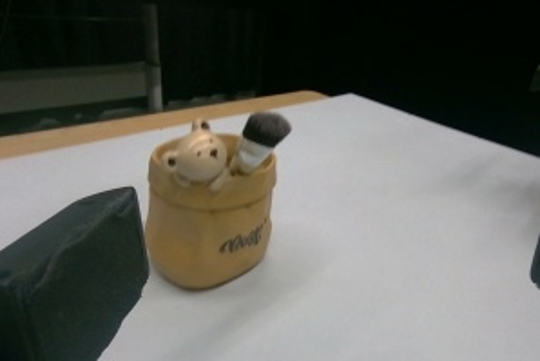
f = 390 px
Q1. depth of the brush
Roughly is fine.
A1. Maybe 0.19 meters.

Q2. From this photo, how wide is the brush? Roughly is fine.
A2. That'd be about 0.02 meters.

